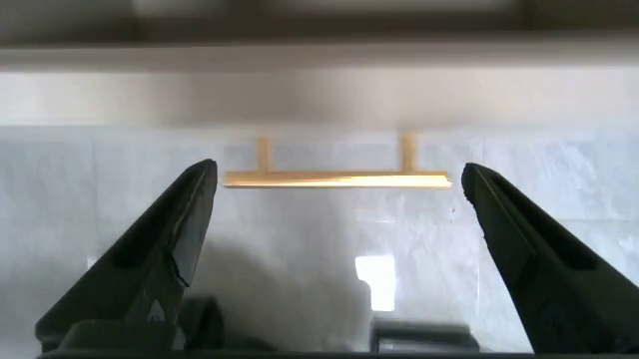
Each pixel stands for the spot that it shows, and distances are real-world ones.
Any idea how far the spot at pixel (x=317, y=209) is from the spot at pixel (x=311, y=279)?
7.8cm
Would you say the spot at pixel (x=302, y=242) lies more than 60cm from where the camera is? Reply YES or NO.
NO
Work out how far the spot at pixel (x=404, y=276) is from the camera's viewpoint.
32.9cm
Give me the range from the camera to the spot at pixel (x=384, y=236).
31.4cm
What's the z-distance of the spot at pixel (x=307, y=234) from the camera?
32.7cm
Depth to the spot at pixel (x=317, y=209), please.
32.1cm
